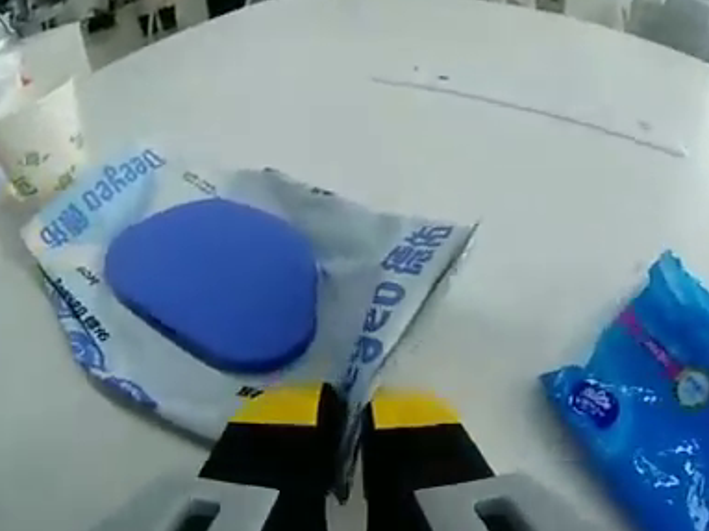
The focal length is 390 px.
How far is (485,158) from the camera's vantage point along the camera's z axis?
0.757 feet

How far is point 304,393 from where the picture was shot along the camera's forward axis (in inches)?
4.03

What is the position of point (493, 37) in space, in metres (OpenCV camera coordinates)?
(0.194, -0.305, 0.446)

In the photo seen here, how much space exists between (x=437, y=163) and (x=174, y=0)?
493.8 centimetres

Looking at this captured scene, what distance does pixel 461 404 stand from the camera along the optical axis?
127 mm

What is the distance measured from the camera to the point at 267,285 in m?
0.149

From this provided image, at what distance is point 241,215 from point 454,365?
0.113 m

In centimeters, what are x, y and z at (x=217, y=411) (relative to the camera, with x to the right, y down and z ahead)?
(-4.4, 4.9, 11.6)

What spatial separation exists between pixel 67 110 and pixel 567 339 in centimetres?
27.6

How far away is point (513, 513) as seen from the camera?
56mm

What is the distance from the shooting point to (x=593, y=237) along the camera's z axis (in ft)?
0.584

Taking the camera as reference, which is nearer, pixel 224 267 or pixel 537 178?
pixel 224 267

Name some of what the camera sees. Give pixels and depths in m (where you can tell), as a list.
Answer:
- small blue tissue pack [691, 419]
- paper cup [39, 137]: 0.157 m

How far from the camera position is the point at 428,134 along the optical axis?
9.96 inches

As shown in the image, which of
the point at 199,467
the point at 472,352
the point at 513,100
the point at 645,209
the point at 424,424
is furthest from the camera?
the point at 513,100

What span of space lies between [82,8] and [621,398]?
5.813m

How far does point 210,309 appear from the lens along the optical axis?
14.1 centimetres

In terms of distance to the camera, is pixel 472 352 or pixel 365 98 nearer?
pixel 472 352
